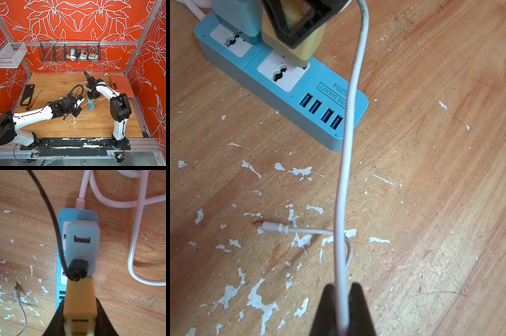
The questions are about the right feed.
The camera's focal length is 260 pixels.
Measured in 3D, the distance from the spot at pixel (367, 330) to the blue power strip at (286, 93) is 183 mm.
Along the camera's viewing axis, the blue power strip at (286, 93) is 219 mm out.
Taking depth into account, the spot at pixel (181, 137) and the spot at pixel (174, 216) are 63 mm apart.
The z-distance from the camera to the spot at pixel (490, 322) is 235 mm.
